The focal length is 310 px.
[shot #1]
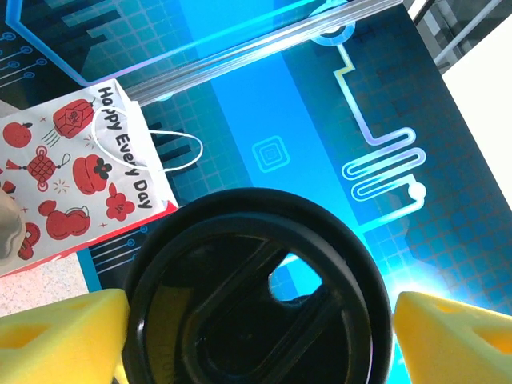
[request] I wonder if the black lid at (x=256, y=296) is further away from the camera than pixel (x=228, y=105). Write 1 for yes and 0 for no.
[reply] 0
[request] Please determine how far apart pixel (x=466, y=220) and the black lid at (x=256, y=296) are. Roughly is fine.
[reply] My estimate is 31 inches.
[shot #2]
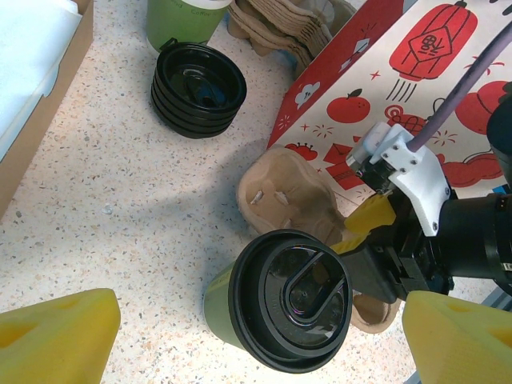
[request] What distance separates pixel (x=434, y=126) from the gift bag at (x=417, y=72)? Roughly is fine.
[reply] Somewhere around 4 inches.
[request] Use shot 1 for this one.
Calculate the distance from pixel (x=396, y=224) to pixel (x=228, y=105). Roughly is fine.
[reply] Best guess: 19 inches.
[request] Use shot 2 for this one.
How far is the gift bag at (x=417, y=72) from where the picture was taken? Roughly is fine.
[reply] Looks like 10 inches.
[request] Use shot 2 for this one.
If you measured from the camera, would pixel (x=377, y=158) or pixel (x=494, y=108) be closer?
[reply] Pixel (x=377, y=158) is closer.
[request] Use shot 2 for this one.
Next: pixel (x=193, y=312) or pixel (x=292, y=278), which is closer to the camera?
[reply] Pixel (x=292, y=278) is closer to the camera.
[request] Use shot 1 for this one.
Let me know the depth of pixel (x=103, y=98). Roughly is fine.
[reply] Close to 18 inches.
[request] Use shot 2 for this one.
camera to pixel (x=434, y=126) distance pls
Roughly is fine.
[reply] 7 inches or so.
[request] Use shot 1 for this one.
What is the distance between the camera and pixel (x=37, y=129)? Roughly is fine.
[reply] Maybe 17 inches.
